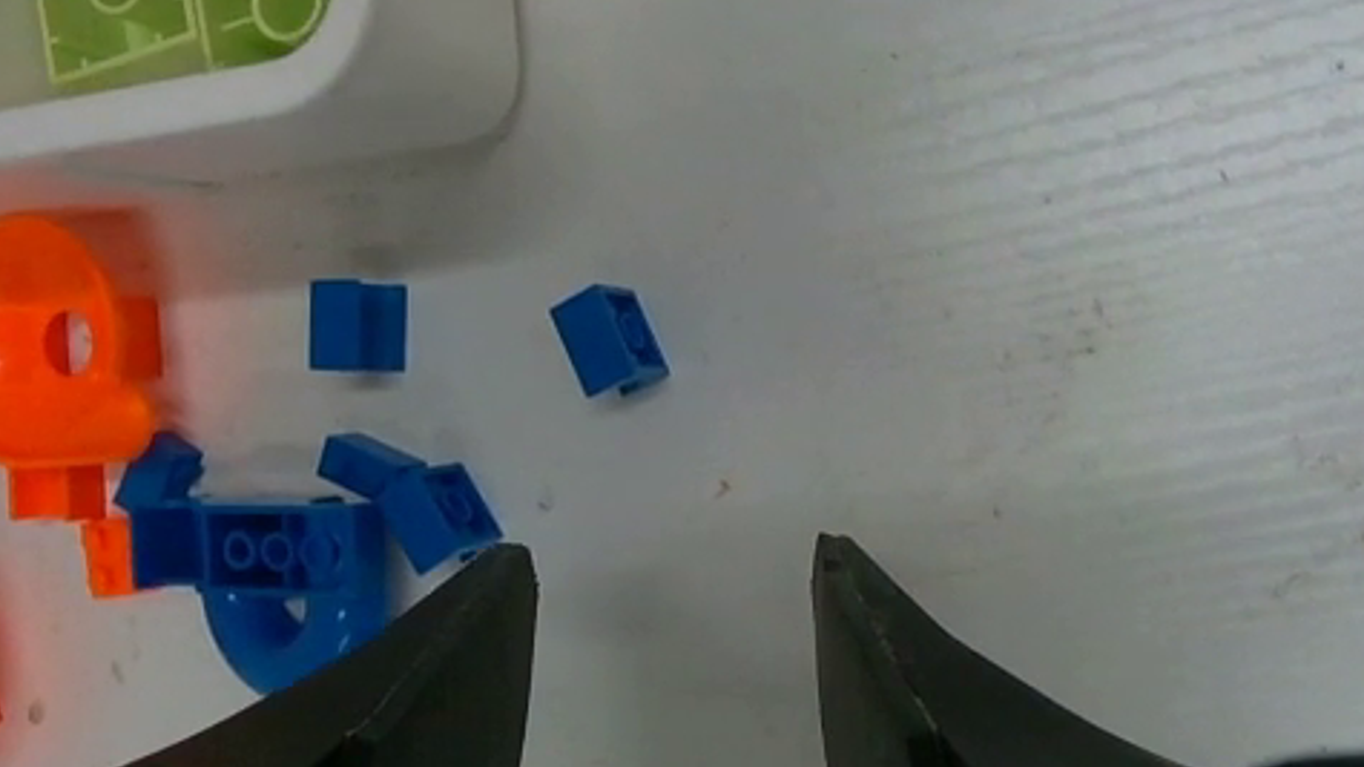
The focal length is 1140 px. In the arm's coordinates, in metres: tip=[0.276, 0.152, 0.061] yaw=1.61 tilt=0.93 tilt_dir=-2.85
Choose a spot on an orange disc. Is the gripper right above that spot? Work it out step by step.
Orange disc: at (33, 331)
Going straight down, the gripper lands at: (760, 539)
Offset right in the picture ≈ -0.145 m
Offset up in the picture ≈ 0.040 m
Picture right, in the arm's axes = (cos(yaw), sin(yaw)) = (cos(1.61), sin(1.61)) = (-0.039, 0.999)
Picture up, in the arm's axes = (-sin(yaw), cos(yaw)) = (-0.999, -0.039)
Move = offset right × picture right + offset up × picture up = -0.145 × (-0.039, 0.999) + 0.040 × (-0.999, -0.039) = (-0.034, -0.146) m
Goal = tip + move = (0.276, 0.152) + (-0.034, -0.146) = (0.242, 0.006) m
Length of the move = √((-0.034)² + (-0.146)²) = 0.150 m
Lined up (within 0.02 m)? 0.150 ≥ 0.02, so no
